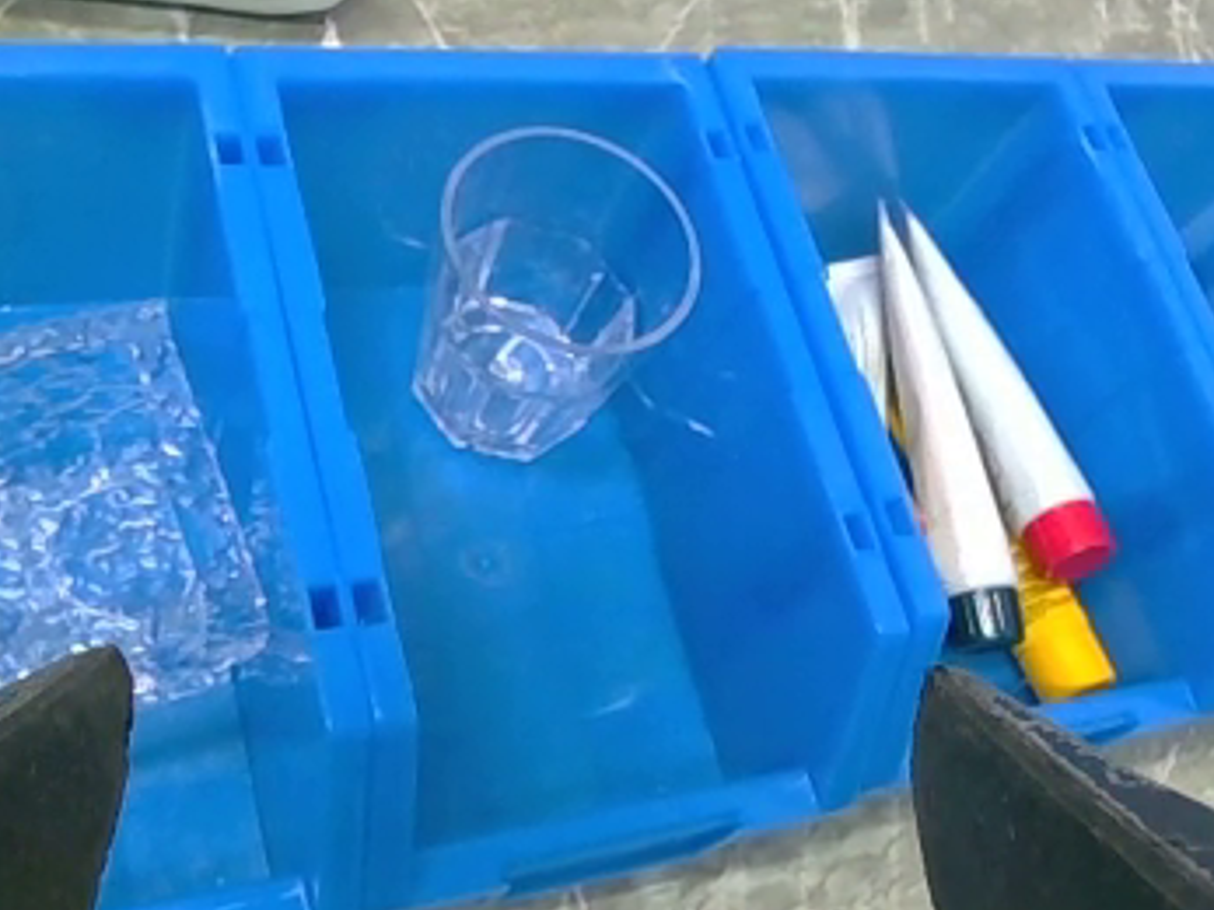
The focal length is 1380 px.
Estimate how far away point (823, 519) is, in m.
0.391
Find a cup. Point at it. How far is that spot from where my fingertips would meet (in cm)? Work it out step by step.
Where the fingertips would meet: at (518, 693), depth ≈ 14.9 cm
Cup: at (565, 274), depth ≈ 48.7 cm
Forward = object depth − fingertip depth = 48.7 − 14.9 = 33.8 cm
Right of the fingertips ≈ 0.3 cm
Down from the fingertips ≈ -10.8 cm
Total distance = √(forward² + right² + down²) = √(33.8² + 0.3² + (-10.8)²) = 35.5 cm
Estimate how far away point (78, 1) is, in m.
0.509
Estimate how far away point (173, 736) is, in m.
0.411
